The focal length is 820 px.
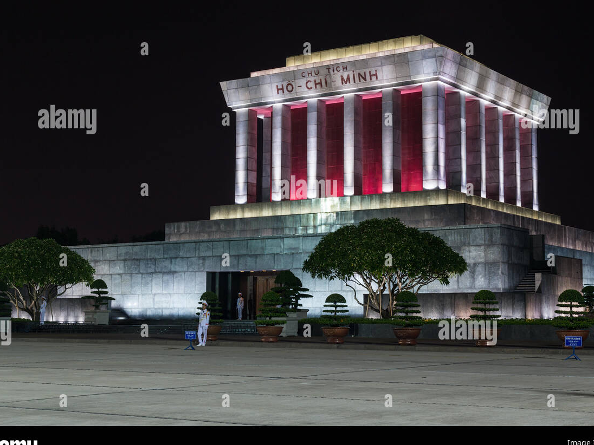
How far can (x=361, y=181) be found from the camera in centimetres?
6629

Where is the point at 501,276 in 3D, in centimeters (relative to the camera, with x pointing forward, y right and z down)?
(5006, 1252, 331)

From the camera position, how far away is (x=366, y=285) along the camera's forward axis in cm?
4667

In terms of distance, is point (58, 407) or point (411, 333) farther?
point (411, 333)

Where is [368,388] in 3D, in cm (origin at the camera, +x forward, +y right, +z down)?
(1642, 143, 334)

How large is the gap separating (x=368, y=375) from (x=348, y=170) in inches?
1839

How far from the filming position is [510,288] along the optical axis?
166ft

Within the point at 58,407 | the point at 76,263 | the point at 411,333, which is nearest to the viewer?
the point at 58,407

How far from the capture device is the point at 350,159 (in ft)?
217

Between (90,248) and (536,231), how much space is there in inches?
1414

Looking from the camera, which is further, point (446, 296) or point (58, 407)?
point (446, 296)

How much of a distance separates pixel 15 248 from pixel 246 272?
16.8m

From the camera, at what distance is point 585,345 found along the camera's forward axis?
34762mm

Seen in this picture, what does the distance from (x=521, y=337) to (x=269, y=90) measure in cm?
3790

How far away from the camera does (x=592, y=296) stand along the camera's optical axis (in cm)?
4747

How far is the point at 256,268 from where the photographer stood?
59576 millimetres

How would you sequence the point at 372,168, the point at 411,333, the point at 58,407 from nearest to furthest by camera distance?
the point at 58,407, the point at 411,333, the point at 372,168

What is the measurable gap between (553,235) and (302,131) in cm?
2405

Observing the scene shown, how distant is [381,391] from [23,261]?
43.3 m

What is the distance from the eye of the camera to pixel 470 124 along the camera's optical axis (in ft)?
223

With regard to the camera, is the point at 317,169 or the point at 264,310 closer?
the point at 264,310

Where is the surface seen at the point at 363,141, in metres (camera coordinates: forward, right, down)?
(70.31, 5.76, -7.02)

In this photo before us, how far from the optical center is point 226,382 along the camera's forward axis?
58.6 ft
